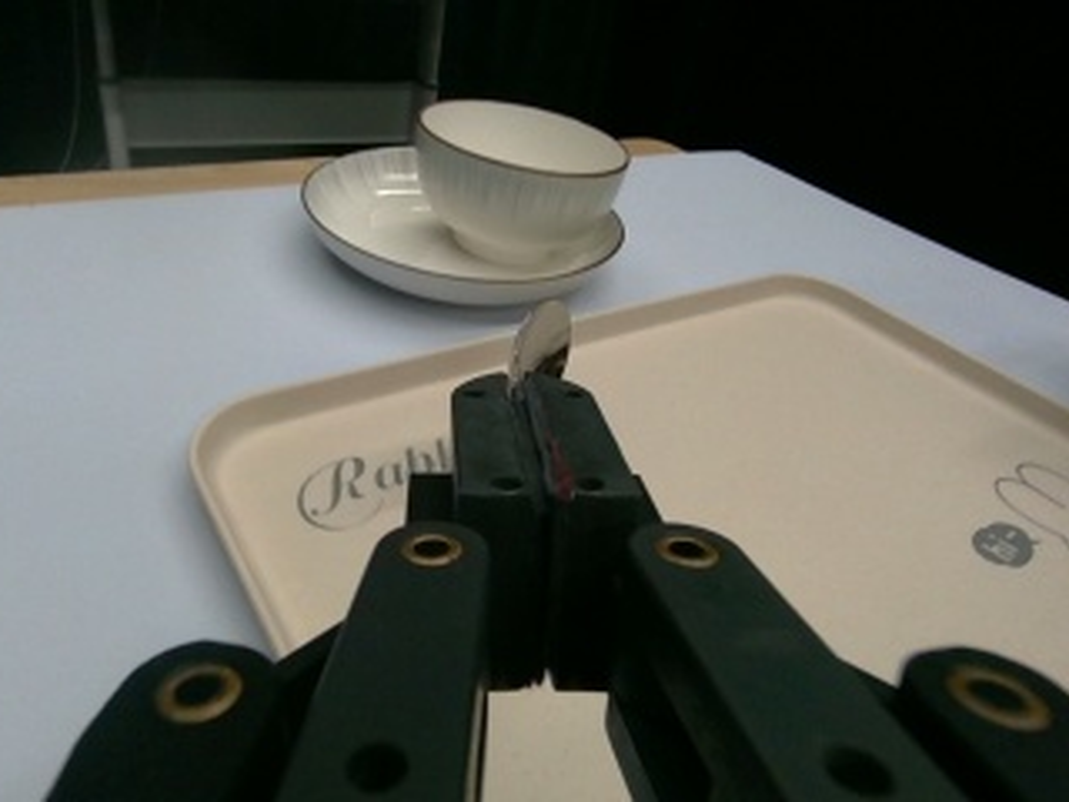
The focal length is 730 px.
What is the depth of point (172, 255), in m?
0.384
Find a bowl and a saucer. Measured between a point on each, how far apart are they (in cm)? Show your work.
Bowl: at (489, 192), depth ≈ 35.5 cm
Saucer: at (382, 232), depth ≈ 42.1 cm
Offset in the image plane ≈ 5.8 cm
Depth offset = 42.1 - 35.5 = 6.6 cm
Distance = √(offset in the image plane² + depth offset²) = √(5.8² + 6.6²) = 8.8 cm
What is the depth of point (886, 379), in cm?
36.9
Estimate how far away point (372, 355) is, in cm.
33.5
